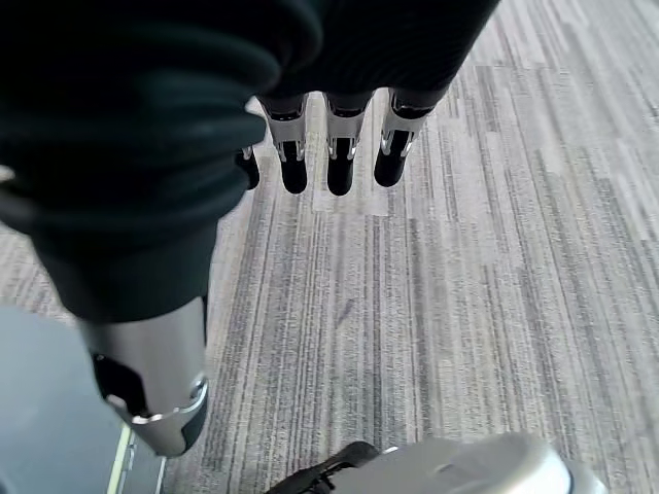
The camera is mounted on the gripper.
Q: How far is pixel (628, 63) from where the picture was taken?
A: Looks like 90.6 cm.
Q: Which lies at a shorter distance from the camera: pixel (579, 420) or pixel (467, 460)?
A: It looks like pixel (467, 460) is nearer.
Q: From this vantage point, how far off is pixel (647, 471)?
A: It's about 48.9 cm away.
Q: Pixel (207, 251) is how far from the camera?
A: Roughly 6.5 cm from the viewpoint.
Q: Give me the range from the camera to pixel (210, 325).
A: 54.8 cm.
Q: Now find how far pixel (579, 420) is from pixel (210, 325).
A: I'd say 61.8 cm.
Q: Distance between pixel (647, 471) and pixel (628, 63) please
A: Straight line: 105.8 cm.
